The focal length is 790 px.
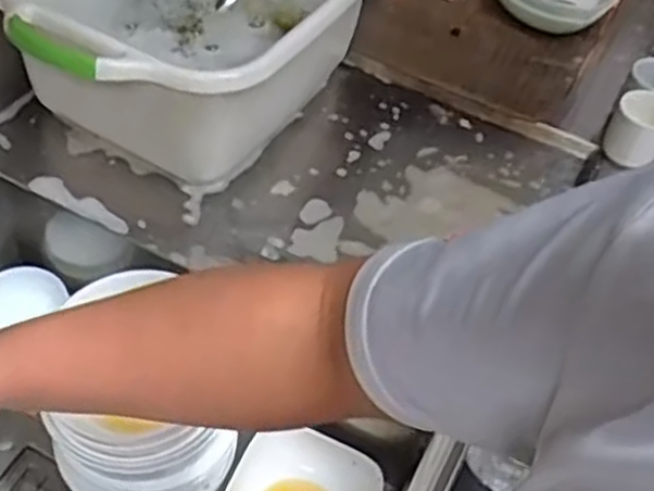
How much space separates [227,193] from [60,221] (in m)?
0.188

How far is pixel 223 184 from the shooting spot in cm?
87.4

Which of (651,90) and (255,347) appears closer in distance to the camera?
(255,347)

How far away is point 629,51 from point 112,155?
734 mm

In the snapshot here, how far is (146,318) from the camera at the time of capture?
0.435m

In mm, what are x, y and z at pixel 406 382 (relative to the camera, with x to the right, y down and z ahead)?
(35, 62, 354)

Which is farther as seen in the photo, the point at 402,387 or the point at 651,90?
the point at 651,90

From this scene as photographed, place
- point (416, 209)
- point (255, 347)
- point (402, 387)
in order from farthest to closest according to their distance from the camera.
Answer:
point (416, 209)
point (255, 347)
point (402, 387)

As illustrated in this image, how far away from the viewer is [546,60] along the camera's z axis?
108.6 cm

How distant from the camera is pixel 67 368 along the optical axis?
439 mm

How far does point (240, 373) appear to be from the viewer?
437mm

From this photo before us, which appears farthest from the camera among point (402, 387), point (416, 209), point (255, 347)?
point (416, 209)

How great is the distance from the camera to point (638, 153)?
3.092ft

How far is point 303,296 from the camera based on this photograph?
429mm

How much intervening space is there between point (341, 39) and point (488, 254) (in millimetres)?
668

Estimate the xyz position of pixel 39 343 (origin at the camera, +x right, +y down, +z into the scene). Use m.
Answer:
(-0.166, 0.057, 0.439)

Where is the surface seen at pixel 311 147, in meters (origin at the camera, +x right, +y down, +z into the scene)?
(-0.020, -0.115, 0.934)

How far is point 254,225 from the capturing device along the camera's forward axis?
2.780 ft

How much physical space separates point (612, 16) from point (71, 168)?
2.546ft

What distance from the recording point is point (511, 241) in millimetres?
334

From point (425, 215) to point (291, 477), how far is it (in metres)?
0.324

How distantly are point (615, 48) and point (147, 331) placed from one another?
923mm

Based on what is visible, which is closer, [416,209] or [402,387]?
[402,387]
